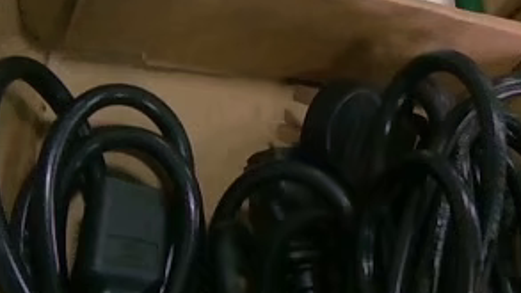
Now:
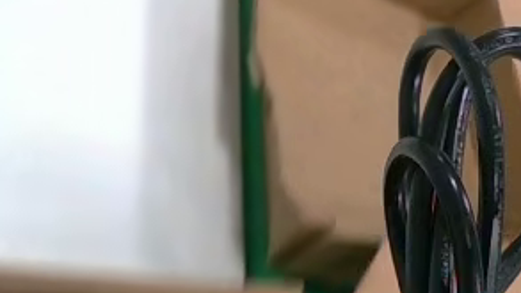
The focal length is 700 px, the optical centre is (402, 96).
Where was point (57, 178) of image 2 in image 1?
out of view
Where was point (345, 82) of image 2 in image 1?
out of view
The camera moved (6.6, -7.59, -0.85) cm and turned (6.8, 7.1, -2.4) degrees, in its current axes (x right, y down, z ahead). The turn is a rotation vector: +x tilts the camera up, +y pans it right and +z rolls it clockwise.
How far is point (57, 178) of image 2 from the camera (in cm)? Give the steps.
Same point in image 1: out of view, so can't triangulate
Depth by eye ~ 31.5 cm
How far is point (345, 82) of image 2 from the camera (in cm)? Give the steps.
Same point in image 1: out of view, so can't triangulate
Depth by eye ~ 46.1 cm
